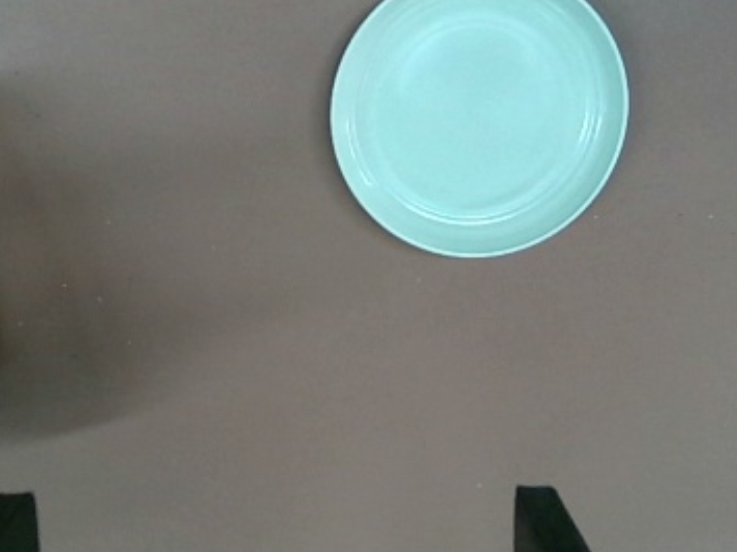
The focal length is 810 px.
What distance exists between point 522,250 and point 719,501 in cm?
27.4

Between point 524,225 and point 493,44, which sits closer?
point 493,44

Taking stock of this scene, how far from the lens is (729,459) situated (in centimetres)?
66.1

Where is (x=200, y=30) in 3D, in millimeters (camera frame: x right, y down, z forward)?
(-114, -166, 527)

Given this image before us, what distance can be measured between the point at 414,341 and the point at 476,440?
9.9 centimetres

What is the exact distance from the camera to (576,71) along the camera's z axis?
538mm

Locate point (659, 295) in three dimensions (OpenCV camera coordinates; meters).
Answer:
(0.215, 0.014, 0.609)

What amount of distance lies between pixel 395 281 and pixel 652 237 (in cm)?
19.0

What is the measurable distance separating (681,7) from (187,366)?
436mm

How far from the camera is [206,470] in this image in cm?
64.7

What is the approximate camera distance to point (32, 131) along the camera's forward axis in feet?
1.792

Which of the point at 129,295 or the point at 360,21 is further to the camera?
the point at 129,295

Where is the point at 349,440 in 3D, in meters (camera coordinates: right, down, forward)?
(-0.015, 0.128, 0.642)

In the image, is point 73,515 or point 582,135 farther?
point 73,515

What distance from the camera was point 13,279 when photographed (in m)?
0.584

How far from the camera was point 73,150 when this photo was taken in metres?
0.552

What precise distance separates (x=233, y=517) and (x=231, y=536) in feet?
0.059

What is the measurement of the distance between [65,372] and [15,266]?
0.297ft

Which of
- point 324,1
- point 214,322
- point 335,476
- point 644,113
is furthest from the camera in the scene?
point 335,476

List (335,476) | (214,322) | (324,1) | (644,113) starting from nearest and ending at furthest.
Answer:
(324,1), (644,113), (214,322), (335,476)

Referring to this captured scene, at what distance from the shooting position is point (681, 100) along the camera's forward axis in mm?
559

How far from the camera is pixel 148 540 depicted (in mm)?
668

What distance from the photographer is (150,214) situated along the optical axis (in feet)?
1.874
